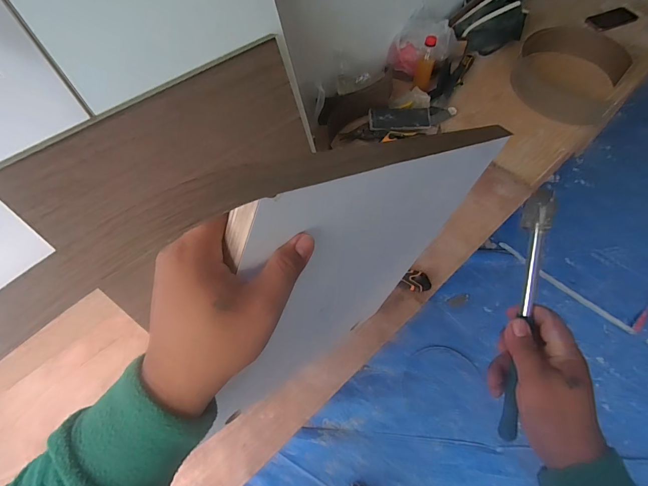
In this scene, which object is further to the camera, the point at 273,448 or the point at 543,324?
the point at 273,448

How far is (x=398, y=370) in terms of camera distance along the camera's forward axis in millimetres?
1268

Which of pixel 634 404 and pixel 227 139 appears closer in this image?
pixel 227 139

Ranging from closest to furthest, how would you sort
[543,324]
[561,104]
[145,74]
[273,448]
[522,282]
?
[543,324] < [145,74] < [273,448] < [561,104] < [522,282]

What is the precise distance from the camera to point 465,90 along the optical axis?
3.661 ft

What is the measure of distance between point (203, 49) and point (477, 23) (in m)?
0.954

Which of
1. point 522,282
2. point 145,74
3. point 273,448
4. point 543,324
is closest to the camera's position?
point 543,324

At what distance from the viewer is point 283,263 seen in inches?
9.08

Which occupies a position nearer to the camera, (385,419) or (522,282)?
(385,419)

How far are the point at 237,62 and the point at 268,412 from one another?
24.57 inches

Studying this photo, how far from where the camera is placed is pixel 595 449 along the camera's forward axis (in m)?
0.296

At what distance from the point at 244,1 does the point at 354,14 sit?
1.802ft

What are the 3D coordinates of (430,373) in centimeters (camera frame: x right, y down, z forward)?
(38.0, 46.4, 126.9)

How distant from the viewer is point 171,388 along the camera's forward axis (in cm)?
20.1

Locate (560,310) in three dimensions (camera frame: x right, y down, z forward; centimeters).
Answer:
(91.6, 26.1, 137.7)

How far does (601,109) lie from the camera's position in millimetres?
1037

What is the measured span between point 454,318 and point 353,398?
0.487 meters

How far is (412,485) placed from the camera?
1100mm

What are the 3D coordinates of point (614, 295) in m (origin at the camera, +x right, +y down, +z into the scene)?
(1.113, 0.200, 1.362)

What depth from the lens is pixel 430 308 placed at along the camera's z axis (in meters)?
1.377

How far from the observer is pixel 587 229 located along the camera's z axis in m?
1.556

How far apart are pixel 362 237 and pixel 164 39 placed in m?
0.460

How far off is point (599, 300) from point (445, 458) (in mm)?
858
